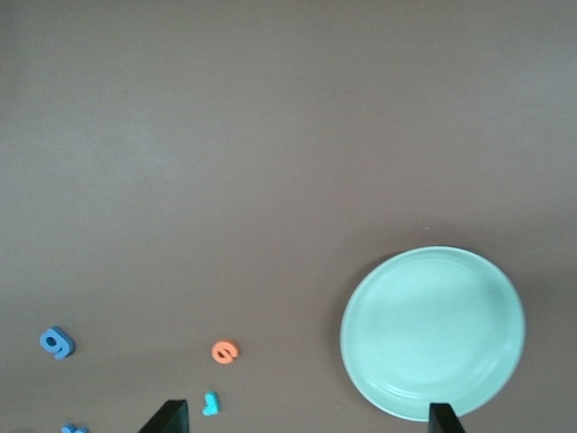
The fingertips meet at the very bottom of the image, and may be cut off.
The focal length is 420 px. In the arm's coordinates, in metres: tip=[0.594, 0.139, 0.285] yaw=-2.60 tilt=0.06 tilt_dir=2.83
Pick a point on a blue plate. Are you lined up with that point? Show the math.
Blue plate: at (431, 334)
Where the gripper would land: (317, 273)
Error right in the image ≈ 0.127 m
Error up in the image ≈ -0.072 m
Image right, in the arm's axes = (cos(yaw), sin(yaw)) = (cos(-2.60), sin(-2.60)) = (-0.857, -0.516)
Image up, in the arm's axes = (-sin(yaw), cos(yaw)) = (0.516, -0.857)
Move = error right × image right + error up × image up = 0.127 × (-0.857, -0.516) + (-0.072) × (0.516, -0.857) = (-0.146, -0.004) m
Target = tip + move = (0.594, 0.139) + (-0.146, -0.004) = (0.448, 0.135) m
Distance to move = √((-0.146)² + (-0.004)²) = 0.146 m
Lined up (within 0.02 m)? 0.146 ≥ 0.02, so no
